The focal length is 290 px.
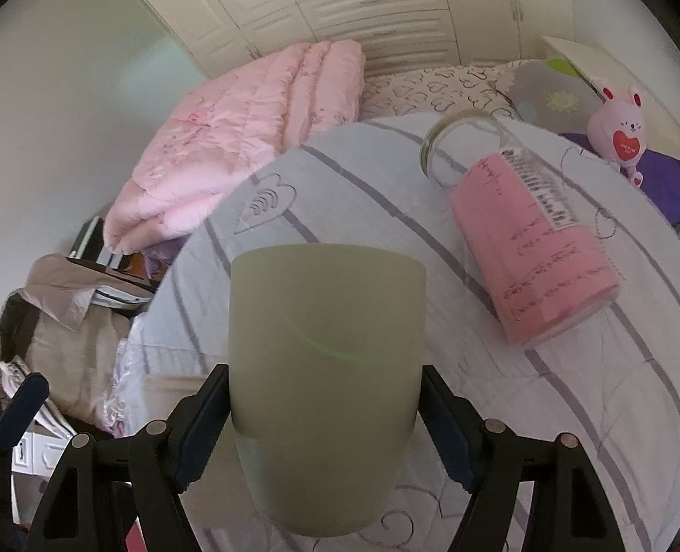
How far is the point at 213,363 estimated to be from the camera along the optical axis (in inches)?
7.84

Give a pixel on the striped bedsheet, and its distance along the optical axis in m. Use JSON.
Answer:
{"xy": [376, 194], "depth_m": 0.218}

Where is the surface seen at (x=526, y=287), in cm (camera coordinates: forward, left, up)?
(10.6, -8.1, -0.4)

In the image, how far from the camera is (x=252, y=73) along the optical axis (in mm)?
951

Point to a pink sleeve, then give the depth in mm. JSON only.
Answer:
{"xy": [530, 246], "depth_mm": 105}

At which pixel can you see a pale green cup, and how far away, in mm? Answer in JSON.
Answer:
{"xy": [324, 377], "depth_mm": 75}

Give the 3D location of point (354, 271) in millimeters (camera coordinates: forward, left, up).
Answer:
(78, -4, 1)

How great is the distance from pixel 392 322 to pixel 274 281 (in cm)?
3.6

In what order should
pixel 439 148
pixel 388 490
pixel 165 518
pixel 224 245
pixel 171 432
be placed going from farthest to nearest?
pixel 224 245, pixel 439 148, pixel 388 490, pixel 171 432, pixel 165 518

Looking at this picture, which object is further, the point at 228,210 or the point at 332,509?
the point at 228,210

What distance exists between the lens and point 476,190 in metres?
0.13

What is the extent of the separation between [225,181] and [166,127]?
2.512 feet

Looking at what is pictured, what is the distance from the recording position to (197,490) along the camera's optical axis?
0.364 feet

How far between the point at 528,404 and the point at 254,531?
19.0cm

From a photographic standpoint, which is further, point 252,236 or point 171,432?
point 252,236

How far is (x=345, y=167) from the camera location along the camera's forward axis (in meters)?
0.24

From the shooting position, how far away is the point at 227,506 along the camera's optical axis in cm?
11.6

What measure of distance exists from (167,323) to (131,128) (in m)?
2.77

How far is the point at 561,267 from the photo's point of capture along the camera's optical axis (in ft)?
0.31

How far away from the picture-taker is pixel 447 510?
0.361ft
